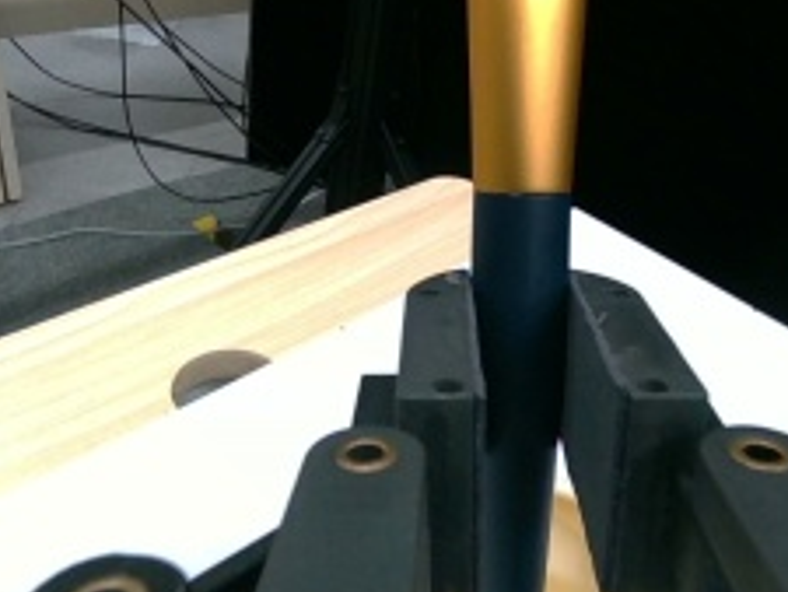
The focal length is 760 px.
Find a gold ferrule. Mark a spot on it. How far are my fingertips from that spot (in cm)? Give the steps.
Where the fingertips would meet: pixel (520, 334), depth ~ 11.4 cm
Gold ferrule: pixel (534, 68), depth ~ 8.3 cm
Forward = object depth - fingertip depth = 8.3 - 11.4 = -3.1 cm
Right of the fingertips ~ -0.1 cm
Down from the fingertips ~ -3.1 cm
Distance = sqrt(forward**2 + right**2 + down**2) = sqrt((-3.1)**2 + (-0.1)**2 + (-3.1)**2) = 4.4 cm
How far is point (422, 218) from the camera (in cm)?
47.7
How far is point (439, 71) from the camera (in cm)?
126.5
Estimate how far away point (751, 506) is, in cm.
6.1
